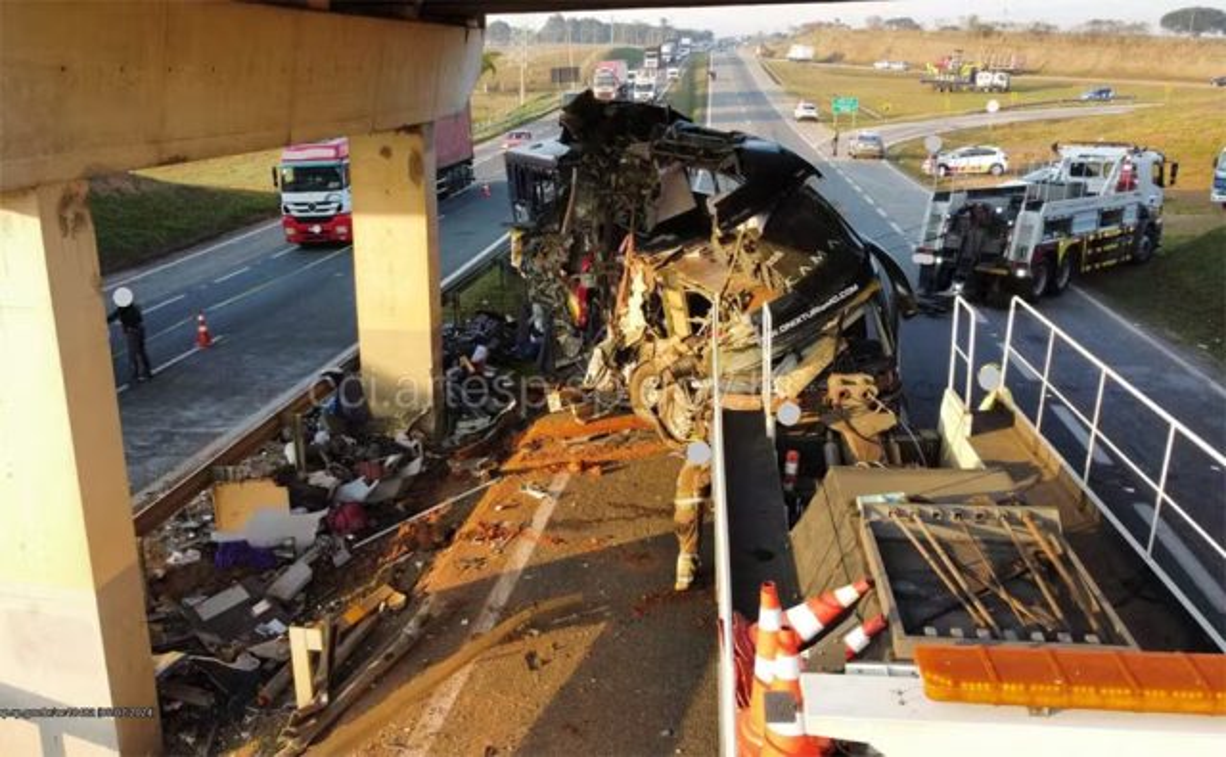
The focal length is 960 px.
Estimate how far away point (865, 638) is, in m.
4.473
